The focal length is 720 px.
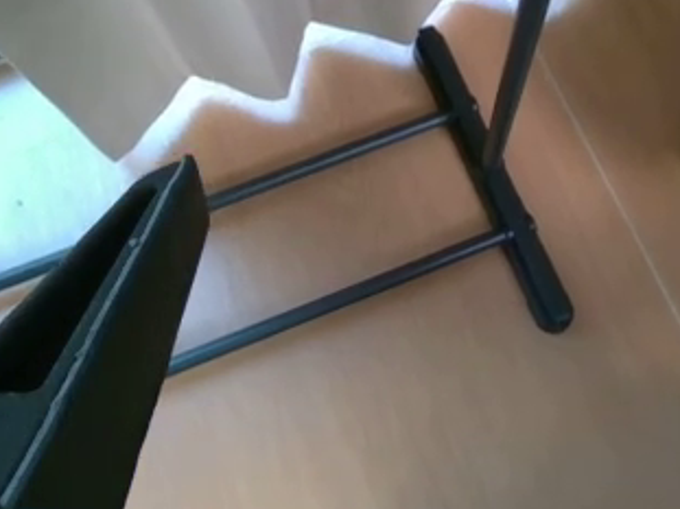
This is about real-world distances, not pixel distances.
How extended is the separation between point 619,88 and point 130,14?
60.6cm

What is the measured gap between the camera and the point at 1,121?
3.097 feet

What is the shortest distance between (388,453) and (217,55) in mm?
486

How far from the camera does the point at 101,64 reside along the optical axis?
29.52 inches

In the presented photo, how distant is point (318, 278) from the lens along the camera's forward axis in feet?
2.807

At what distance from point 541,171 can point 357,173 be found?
0.760ft

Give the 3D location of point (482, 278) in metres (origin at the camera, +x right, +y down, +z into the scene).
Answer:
(0.170, 0.028, 0.840)

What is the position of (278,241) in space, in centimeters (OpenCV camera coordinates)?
(-7.2, -1.7, 87.3)

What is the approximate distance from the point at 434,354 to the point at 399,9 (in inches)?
16.68

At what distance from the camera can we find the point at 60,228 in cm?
89.7

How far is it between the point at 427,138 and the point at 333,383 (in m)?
0.326

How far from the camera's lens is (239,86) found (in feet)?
2.896

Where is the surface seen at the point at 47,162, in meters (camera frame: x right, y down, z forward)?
(-0.362, -0.116, 0.923)

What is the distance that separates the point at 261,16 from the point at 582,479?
2.002ft

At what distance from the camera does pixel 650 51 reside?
909 mm

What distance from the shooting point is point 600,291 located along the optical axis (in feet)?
2.700

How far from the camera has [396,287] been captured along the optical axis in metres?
0.844

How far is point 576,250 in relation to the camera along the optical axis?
0.840m
